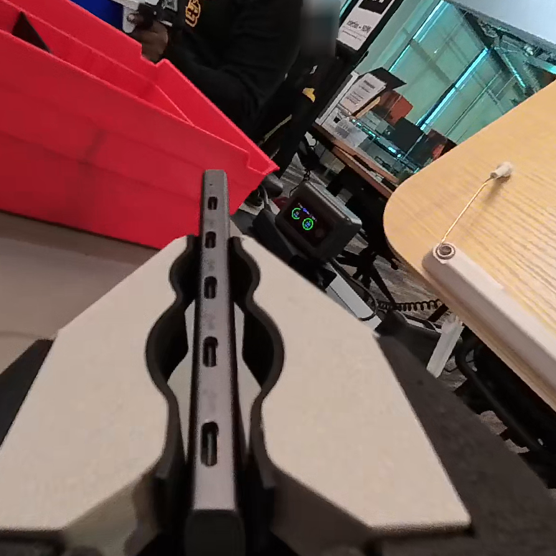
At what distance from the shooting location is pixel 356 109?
3.618 metres

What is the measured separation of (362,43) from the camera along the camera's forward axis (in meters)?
0.911

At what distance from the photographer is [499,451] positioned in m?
0.077

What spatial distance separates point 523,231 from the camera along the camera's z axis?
0.356m

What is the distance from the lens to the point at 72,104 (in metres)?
0.266
